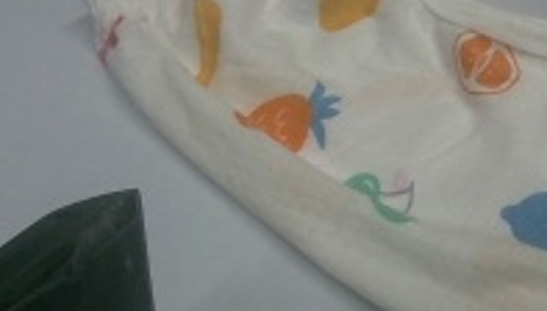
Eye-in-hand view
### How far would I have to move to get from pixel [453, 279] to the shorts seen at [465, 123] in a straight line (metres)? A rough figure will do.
0.06

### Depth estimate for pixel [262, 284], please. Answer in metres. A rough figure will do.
0.17

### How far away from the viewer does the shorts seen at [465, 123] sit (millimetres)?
202

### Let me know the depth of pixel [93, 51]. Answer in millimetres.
255

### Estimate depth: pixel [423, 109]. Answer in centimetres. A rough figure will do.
21

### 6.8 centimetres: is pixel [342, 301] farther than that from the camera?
yes

